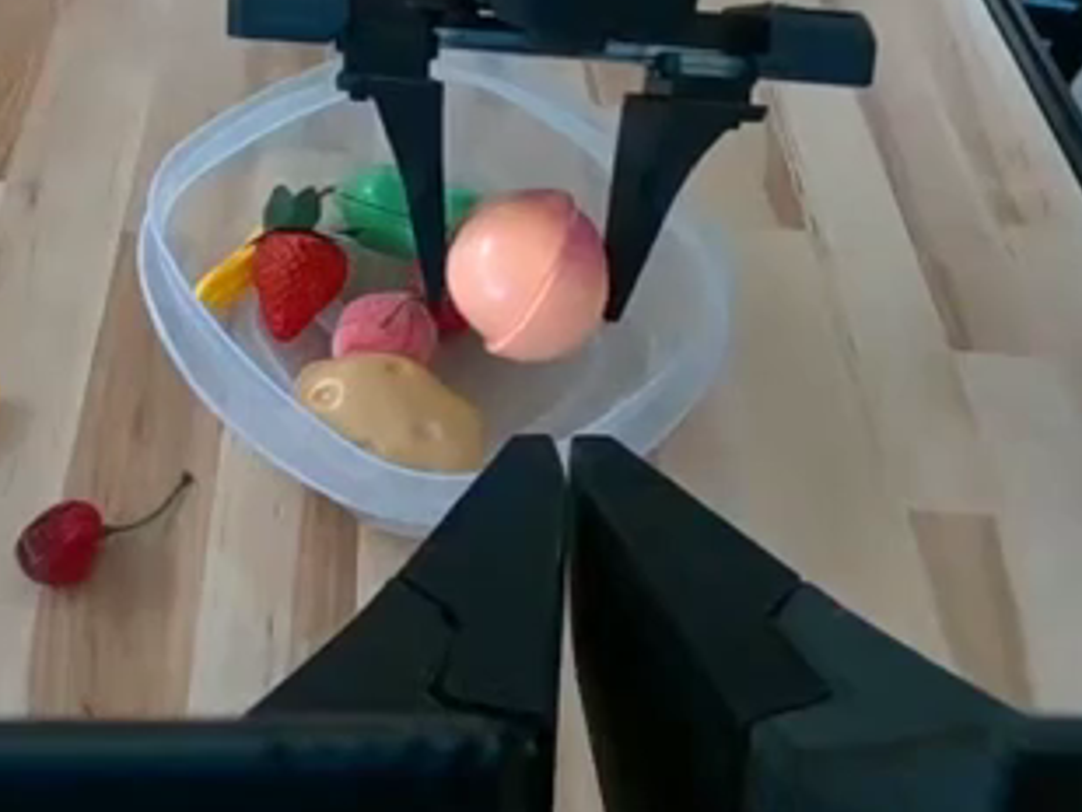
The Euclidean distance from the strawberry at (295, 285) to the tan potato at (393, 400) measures 5.9 centimetres.
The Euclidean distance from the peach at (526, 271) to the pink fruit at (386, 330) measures 5.2 centimetres.
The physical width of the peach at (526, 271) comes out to 4.8 centimetres.
